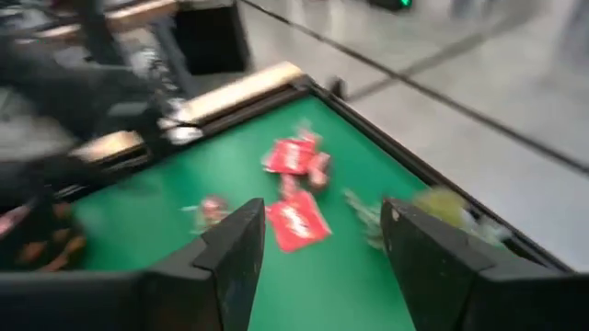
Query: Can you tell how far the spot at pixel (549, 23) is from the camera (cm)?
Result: About 243.4 cm.
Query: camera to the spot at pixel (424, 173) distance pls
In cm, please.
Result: About 47.2 cm.
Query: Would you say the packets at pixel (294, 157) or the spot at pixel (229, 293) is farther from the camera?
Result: The packets at pixel (294, 157).
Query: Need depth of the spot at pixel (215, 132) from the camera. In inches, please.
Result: About 25.7 in.
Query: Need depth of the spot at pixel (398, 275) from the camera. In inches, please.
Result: About 3.7 in.
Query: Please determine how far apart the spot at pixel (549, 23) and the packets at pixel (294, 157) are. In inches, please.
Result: About 120.2 in.
